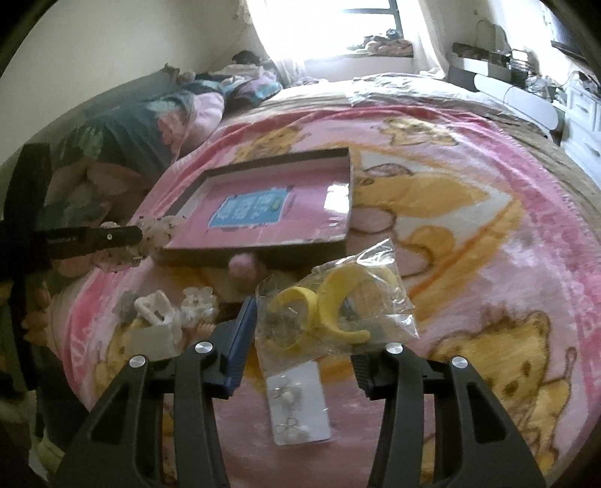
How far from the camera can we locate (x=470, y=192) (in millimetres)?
270

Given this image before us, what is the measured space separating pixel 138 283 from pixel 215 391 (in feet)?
1.060

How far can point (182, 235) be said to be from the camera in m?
0.356

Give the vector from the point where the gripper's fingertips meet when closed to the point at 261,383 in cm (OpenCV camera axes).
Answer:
(-3.1, 7.4, 3.3)

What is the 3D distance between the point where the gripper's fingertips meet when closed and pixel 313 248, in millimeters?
100

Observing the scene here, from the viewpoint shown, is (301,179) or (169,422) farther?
(301,179)

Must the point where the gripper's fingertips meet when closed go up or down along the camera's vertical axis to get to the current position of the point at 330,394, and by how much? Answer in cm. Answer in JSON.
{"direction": "down", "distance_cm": 7.5}

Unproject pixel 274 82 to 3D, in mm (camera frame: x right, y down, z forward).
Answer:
(-171, -1164, 1332)

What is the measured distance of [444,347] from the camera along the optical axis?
149mm

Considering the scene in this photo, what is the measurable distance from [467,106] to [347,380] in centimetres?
92.3

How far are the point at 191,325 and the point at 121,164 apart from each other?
0.524 m

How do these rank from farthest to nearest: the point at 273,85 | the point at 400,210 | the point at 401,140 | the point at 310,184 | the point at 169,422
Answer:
the point at 273,85 > the point at 401,140 > the point at 310,184 > the point at 400,210 > the point at 169,422

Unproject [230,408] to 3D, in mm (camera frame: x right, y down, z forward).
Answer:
(-56, 133, 149)

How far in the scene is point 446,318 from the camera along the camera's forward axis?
167 millimetres

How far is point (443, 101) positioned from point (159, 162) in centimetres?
95.3

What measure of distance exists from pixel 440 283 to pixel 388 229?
9.5 centimetres

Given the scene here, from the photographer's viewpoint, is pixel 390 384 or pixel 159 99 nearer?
pixel 390 384

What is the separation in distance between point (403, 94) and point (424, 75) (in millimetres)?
1902

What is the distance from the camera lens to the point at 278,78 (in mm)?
2059

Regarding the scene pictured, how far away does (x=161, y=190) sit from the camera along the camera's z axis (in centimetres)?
51.7

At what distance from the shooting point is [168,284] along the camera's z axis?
279mm

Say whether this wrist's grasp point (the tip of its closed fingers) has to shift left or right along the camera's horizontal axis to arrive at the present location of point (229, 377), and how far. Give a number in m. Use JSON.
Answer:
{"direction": "left", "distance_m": 0.024}

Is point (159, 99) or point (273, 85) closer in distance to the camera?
point (159, 99)

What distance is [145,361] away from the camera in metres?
0.062

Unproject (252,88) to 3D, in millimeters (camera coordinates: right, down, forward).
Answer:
(-273, -961, 1138)

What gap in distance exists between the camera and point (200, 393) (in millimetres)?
53

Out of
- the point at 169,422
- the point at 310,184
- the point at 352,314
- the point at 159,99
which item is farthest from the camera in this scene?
the point at 159,99
